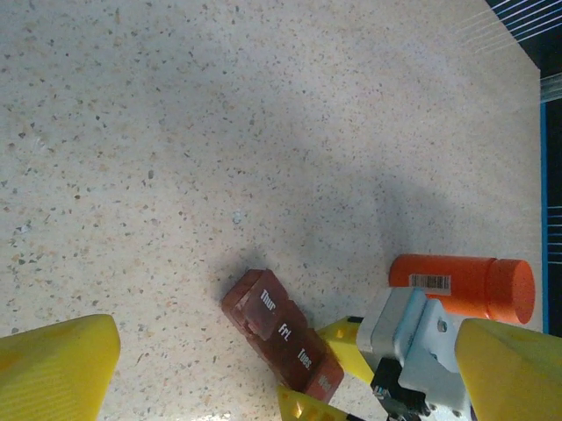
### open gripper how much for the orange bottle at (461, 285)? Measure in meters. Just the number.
0.049

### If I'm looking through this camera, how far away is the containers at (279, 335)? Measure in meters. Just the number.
0.227

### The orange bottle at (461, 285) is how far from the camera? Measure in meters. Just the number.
0.283

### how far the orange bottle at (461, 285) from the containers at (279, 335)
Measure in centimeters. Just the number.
16.3

